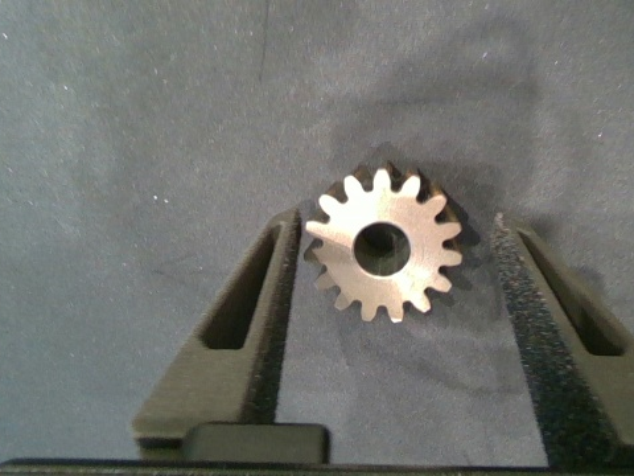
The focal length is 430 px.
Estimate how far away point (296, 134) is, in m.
0.13
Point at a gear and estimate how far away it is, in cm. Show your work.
Position in the image: (385, 251)
Edges: (373, 176), (400, 321)
Size in the image = √((400 − 373)² + (321 − 176)²) = 147 px
Physical size ≈ 4.1 cm
Depth = focal length × physical size / size in the image = 430 × 4.1 / 147 = 12.0 cm
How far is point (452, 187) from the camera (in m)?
0.13
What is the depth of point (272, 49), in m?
0.12
